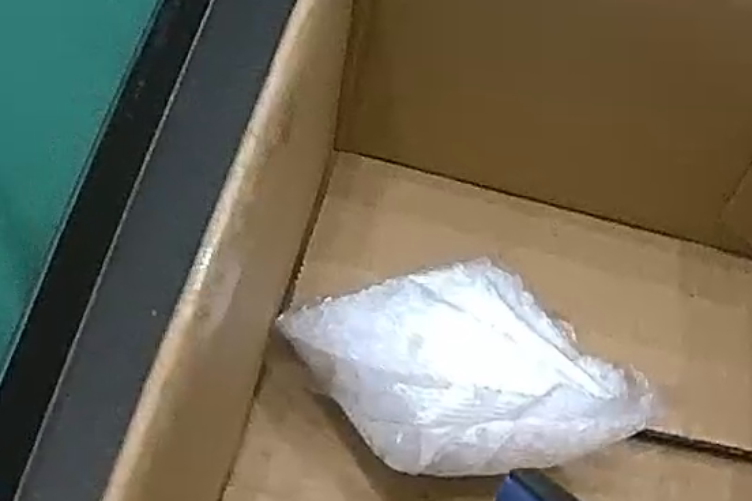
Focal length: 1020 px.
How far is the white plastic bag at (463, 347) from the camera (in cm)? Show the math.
True size ≈ 4.5 cm
Edge pixels: (446, 266), (490, 475)
Size in the image = √((490 - 446)² + (475 - 266)²) = 214 px
Depth = focal length × true size / size in the image = 1020 × 4.5 / 214 = 21.4 cm
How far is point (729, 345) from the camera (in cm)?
24.3
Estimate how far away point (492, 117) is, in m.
0.26
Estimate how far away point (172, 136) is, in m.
0.30
